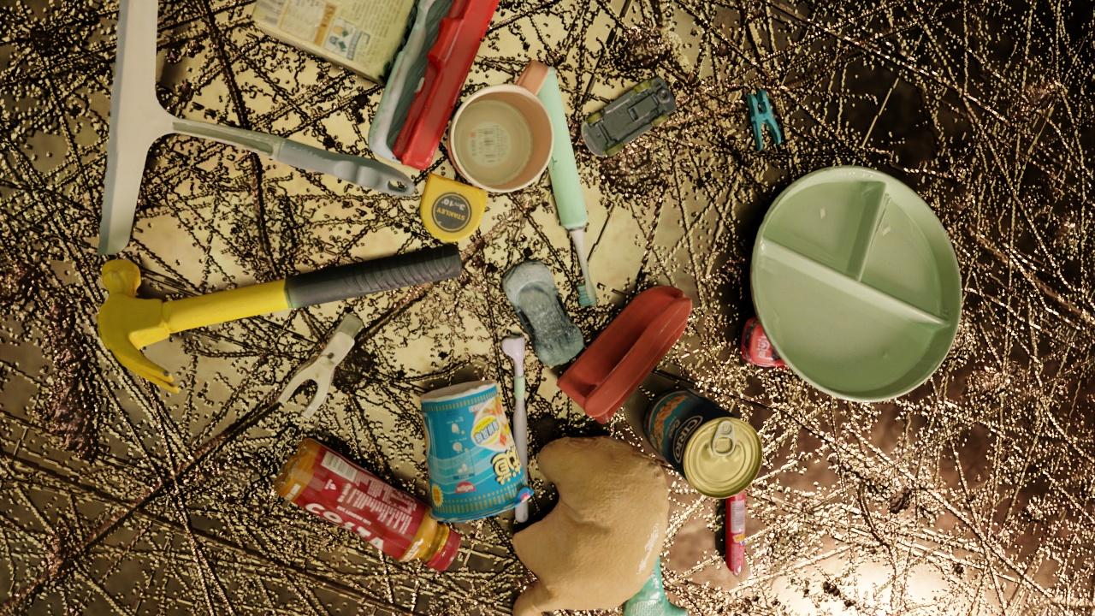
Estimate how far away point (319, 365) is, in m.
0.69
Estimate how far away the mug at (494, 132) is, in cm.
66.4
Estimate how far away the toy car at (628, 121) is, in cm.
71.6
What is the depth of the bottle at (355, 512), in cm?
72.7
